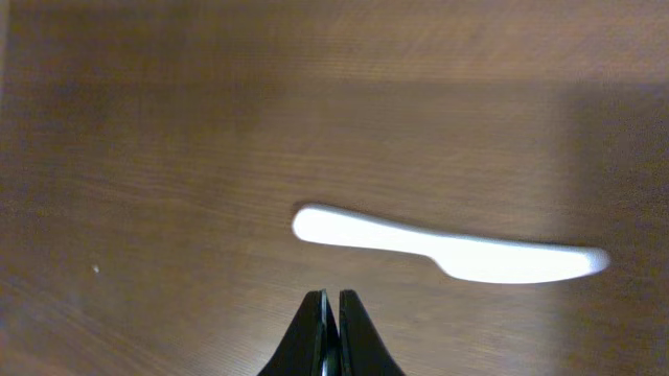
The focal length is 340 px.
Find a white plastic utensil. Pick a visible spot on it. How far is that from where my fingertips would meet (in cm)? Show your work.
Where the fingertips would meet: at (332, 308), depth ≈ 9.5 cm
White plastic utensil: at (475, 259), depth ≈ 20.1 cm
Forward = object depth − fingertip depth = 20.1 − 9.5 = 10.6 cm
Right of the fingertips ≈ 8.4 cm
Down from the fingertips ≈ 0.8 cm
Total distance = √(forward² + right² + down²) = √(10.6² + 8.4² + 0.8²) = 13.5 cm
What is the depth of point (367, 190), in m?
0.227
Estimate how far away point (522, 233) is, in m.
0.194
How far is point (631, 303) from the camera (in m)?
0.175
